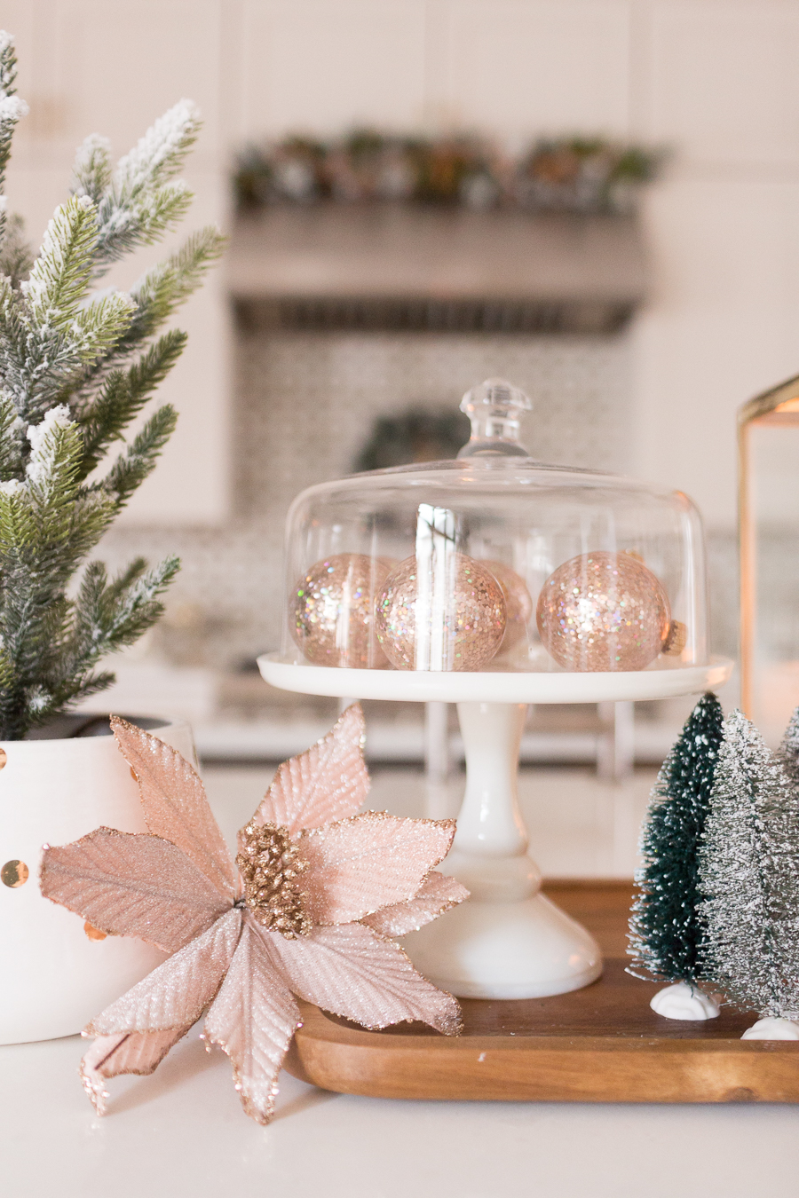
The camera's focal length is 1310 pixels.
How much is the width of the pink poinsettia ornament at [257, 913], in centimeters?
18 centimeters
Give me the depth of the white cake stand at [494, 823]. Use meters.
0.72 meters
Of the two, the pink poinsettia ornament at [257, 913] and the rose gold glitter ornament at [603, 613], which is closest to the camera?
The pink poinsettia ornament
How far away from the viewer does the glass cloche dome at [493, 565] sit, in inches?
30 inches
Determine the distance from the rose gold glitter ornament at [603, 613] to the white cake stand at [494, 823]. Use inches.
5 inches
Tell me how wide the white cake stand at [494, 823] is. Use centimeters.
24 centimeters
